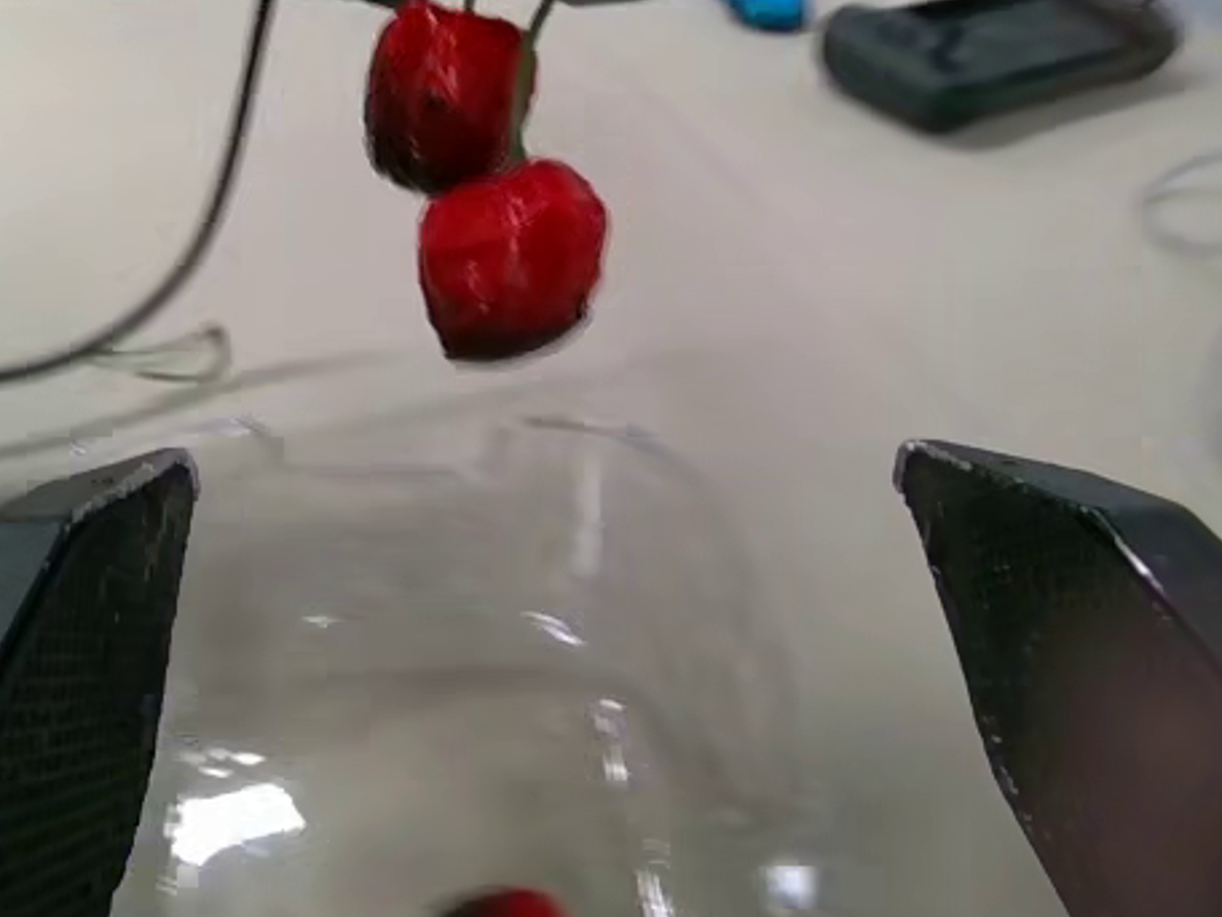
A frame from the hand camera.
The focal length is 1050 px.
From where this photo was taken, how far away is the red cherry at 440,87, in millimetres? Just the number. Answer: 140
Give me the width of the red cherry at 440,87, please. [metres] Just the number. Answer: 0.021
